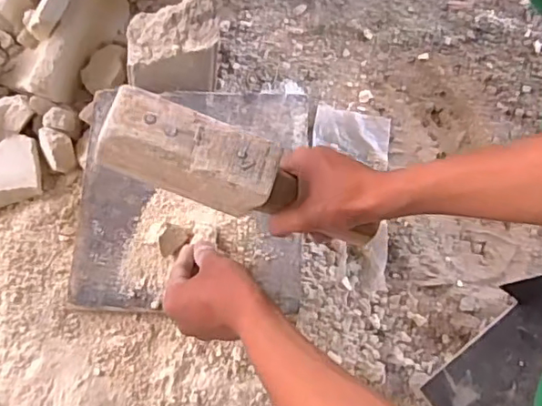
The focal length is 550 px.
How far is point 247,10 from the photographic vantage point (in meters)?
0.743

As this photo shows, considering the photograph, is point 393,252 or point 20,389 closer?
point 20,389

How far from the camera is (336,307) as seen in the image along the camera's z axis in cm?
61.2

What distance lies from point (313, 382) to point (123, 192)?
335mm

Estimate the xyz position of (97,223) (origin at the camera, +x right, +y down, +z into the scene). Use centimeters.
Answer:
(-18.3, 2.1, 59.6)

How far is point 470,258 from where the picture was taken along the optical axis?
25.54 inches

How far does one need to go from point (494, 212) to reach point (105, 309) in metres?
0.399

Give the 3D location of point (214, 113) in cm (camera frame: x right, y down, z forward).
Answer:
(-6.3, -10.3, 62.3)

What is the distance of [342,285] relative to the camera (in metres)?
0.617

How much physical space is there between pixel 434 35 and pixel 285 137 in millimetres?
267

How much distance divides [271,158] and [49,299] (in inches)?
11.98

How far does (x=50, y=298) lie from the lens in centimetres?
58.8

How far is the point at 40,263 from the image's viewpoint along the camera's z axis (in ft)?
1.979

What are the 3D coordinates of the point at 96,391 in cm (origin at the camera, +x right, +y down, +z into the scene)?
(-16.9, 18.4, 55.1)

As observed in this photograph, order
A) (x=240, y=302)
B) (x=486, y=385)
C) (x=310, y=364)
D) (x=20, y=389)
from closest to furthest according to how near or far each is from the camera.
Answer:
1. (x=310, y=364)
2. (x=240, y=302)
3. (x=486, y=385)
4. (x=20, y=389)

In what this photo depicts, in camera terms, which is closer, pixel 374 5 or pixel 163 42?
pixel 163 42

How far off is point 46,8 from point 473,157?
496 millimetres

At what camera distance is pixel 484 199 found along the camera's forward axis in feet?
1.282

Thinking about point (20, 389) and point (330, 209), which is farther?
point (20, 389)

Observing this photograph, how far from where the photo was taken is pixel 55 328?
0.575 meters

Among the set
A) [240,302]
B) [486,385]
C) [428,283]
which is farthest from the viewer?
[428,283]

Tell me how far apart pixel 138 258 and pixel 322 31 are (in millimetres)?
388

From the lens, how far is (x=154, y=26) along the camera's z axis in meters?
0.637
